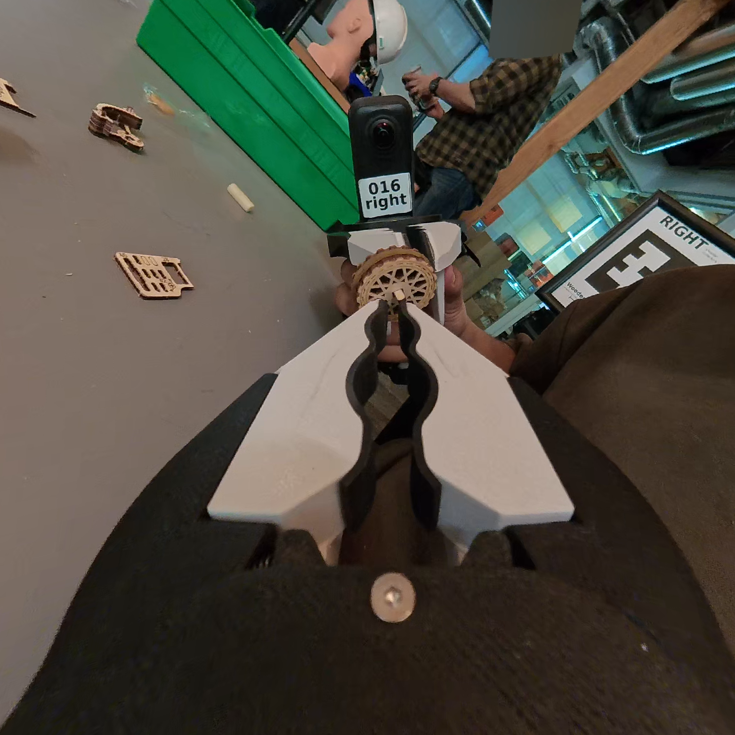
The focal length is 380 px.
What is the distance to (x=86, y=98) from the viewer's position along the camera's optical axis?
26.4 cm

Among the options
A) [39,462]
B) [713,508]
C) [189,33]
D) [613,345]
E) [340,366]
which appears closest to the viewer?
[340,366]

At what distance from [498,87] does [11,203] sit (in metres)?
1.86

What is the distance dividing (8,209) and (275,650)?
0.21 metres

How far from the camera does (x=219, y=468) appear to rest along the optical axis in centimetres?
7.6

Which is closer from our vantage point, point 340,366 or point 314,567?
point 314,567

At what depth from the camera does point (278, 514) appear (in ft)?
0.22

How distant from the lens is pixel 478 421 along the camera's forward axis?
0.266ft

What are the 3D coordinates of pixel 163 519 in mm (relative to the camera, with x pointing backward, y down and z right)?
(-69, 25, -33)

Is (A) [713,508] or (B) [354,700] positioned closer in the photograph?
(B) [354,700]

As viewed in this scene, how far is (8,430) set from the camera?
0.418ft

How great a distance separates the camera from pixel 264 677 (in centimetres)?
4.7

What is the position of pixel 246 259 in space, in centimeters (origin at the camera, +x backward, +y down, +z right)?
(-29.4, -8.5, -9.1)

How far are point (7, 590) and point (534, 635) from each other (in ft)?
0.42

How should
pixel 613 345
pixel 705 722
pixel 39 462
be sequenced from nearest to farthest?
pixel 705 722, pixel 39 462, pixel 613 345

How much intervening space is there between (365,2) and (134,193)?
1666mm

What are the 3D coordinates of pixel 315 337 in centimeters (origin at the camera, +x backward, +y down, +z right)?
(-30.1, -2.5, -3.9)

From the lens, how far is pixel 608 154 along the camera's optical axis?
4069 mm

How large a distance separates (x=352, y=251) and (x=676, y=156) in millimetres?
4498

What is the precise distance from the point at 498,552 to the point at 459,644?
0.050 ft

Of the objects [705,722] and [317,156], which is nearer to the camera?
[705,722]

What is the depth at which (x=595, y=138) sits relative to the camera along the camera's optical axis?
13.230 ft

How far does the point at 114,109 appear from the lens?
25.9cm
